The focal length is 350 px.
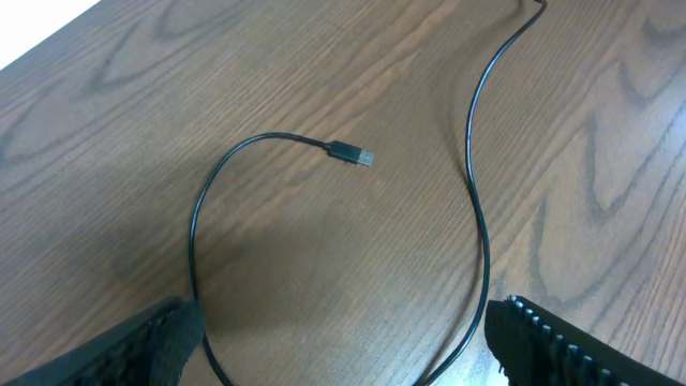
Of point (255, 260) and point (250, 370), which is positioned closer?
point (250, 370)

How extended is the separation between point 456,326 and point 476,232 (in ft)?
0.260

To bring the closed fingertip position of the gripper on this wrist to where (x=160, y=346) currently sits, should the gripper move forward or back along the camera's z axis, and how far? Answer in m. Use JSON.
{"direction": "back", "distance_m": 0.018}

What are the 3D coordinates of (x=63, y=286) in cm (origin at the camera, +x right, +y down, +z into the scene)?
(-23.2, 7.6, 28.3)

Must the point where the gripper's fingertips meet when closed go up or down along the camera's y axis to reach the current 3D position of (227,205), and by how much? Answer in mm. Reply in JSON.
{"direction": "up", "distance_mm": 24}

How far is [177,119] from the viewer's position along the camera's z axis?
345 millimetres

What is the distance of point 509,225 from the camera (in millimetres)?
296

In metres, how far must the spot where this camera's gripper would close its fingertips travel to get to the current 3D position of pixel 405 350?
0.190

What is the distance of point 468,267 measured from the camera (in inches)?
11.13

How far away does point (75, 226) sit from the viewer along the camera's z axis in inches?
11.93

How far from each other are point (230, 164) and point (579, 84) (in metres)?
0.358

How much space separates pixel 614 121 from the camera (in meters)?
0.336

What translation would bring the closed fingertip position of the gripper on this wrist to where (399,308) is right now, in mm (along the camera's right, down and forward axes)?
(42, 56, 176)

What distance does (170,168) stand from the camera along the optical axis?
323mm

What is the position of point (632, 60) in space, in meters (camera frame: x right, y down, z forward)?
(0.304, -0.141, 0.365)

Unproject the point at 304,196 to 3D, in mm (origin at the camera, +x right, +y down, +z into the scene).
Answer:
(-37, 2, 310)

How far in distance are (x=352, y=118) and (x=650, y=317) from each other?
0.295 m

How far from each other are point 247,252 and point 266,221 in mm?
31

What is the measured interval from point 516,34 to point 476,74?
7.5cm

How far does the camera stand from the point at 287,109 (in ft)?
1.136

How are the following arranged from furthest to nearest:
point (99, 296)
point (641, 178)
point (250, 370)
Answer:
point (641, 178), point (99, 296), point (250, 370)

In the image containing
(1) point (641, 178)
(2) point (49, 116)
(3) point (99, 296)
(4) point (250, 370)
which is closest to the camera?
(4) point (250, 370)

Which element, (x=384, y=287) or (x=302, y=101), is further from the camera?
(x=302, y=101)

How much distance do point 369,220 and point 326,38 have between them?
0.706ft

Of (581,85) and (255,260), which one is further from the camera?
(581,85)

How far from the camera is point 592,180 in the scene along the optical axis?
0.312m

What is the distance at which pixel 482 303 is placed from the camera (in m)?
0.270
